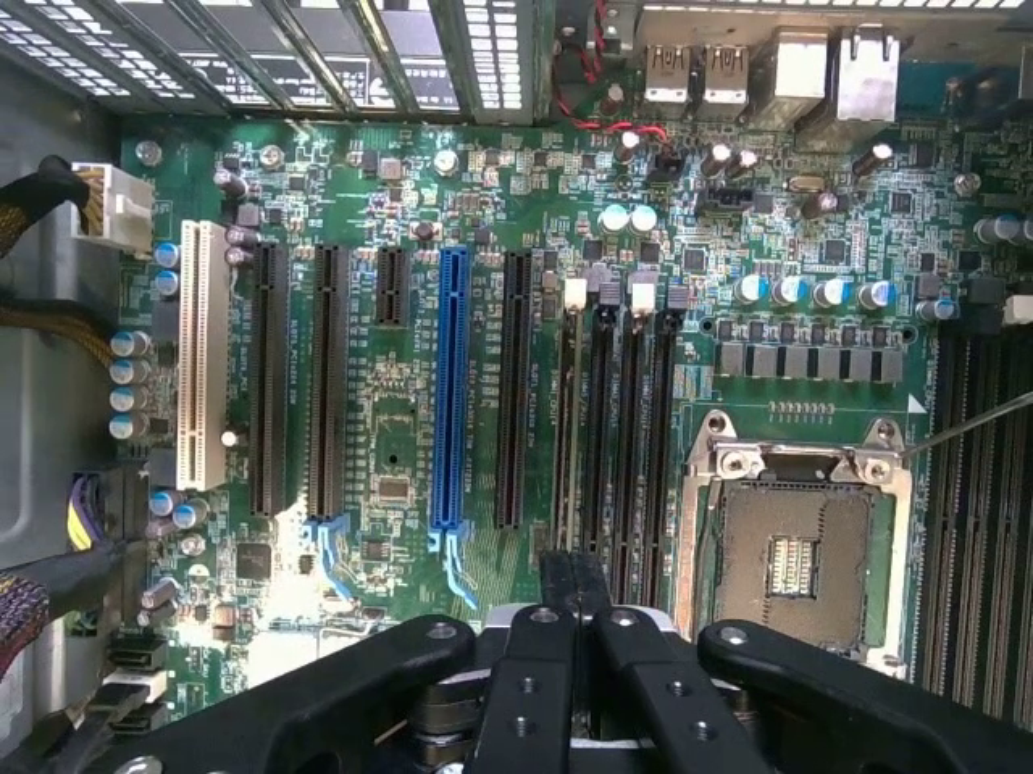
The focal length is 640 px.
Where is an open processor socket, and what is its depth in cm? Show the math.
Pixel: (796, 550)
Opposite edges: (678, 537), (907, 548)
Size in the image = sqrt((907 - 678)**2 + (548 - 537)**2) = 229 px
Real size ~ 7.7 cm
Depth = focal length * real size / size in the image = 640 * 7.7 / 229 = 21.5 cm
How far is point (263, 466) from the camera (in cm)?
20.5
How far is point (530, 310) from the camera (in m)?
0.21
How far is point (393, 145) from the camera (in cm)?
20.9
